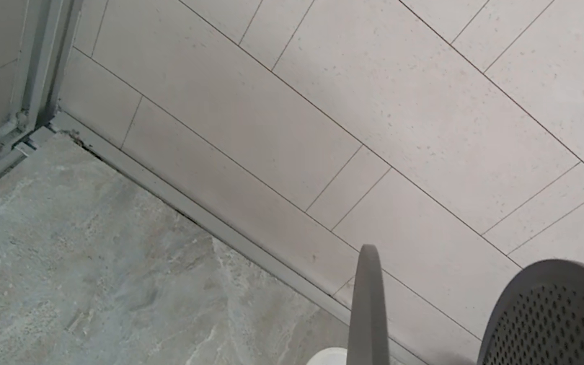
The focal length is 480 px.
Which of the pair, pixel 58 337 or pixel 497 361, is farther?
pixel 58 337

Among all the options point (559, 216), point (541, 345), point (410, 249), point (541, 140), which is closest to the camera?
point (541, 345)

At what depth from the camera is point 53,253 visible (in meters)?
0.490

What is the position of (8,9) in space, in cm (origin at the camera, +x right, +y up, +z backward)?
(-24.5, 14.5, -47.2)

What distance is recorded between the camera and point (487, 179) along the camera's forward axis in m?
0.454

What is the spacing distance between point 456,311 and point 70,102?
507 millimetres

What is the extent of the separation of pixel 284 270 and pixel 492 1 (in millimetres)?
384

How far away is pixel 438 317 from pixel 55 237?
1.413 feet

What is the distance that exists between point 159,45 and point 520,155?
0.367 metres

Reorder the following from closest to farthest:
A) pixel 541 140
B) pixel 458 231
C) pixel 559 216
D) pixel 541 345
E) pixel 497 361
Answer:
pixel 541 345
pixel 497 361
pixel 541 140
pixel 559 216
pixel 458 231

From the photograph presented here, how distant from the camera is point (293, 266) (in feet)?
2.058

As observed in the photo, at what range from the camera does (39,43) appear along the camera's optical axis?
0.518 meters

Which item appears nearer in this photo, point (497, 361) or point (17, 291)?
point (497, 361)

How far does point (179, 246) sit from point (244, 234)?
0.097 metres

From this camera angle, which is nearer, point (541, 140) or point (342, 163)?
point (541, 140)

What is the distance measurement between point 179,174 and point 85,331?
0.643 ft

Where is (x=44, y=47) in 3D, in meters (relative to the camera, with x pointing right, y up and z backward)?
(-0.238, 0.125, -0.521)

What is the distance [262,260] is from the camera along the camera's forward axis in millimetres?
605

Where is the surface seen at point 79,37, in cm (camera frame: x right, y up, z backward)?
(-21.1, 13.9, -53.3)

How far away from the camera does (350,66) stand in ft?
1.445

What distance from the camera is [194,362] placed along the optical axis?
1.612 feet

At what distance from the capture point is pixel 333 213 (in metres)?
0.553

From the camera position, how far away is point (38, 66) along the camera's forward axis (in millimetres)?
537
